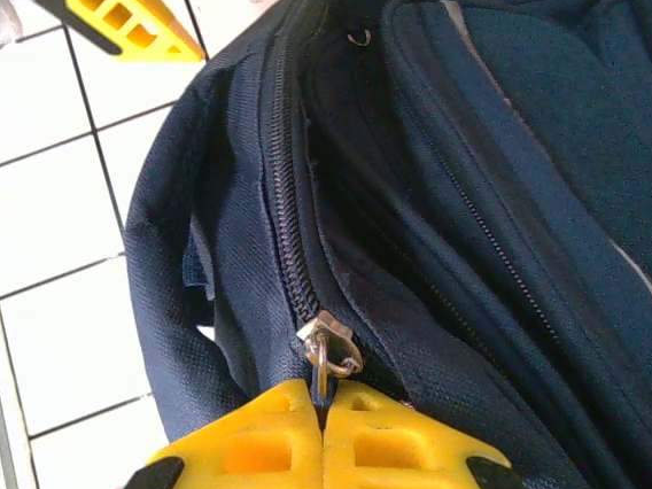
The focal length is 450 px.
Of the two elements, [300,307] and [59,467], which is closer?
[300,307]

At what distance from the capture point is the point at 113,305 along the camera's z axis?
1.027 feet

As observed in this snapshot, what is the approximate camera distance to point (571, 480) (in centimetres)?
8.8

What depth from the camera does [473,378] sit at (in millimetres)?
92

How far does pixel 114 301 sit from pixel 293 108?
9.97 inches

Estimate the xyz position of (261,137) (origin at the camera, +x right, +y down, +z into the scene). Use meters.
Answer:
(-0.017, -0.028, 0.118)

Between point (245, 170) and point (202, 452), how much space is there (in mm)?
79

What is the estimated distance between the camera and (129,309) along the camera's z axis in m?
0.31

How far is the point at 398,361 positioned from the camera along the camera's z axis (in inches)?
3.50

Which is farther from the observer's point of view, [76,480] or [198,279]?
[76,480]

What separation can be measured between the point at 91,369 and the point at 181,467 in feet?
0.94

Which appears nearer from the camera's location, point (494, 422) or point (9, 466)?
point (494, 422)

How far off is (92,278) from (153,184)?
0.735ft

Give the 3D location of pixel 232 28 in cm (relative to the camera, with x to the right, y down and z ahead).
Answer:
(-7.4, -17.1, 35.4)

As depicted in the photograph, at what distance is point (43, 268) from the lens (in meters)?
0.32

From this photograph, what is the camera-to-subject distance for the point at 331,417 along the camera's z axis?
0.07 meters

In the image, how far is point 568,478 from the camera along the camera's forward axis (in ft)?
0.29
